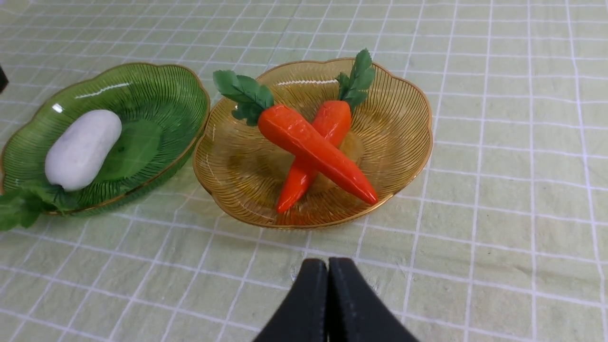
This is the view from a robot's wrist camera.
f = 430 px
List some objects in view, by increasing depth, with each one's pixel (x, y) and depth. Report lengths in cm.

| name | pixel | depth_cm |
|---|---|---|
| red carrot | [284, 127] | 42.4 |
| red carrot | [332, 120] | 46.2 |
| white radish | [73, 162] | 46.3 |
| amber glass plate | [389, 138] | 47.7 |
| green glass plate | [163, 110] | 57.2 |

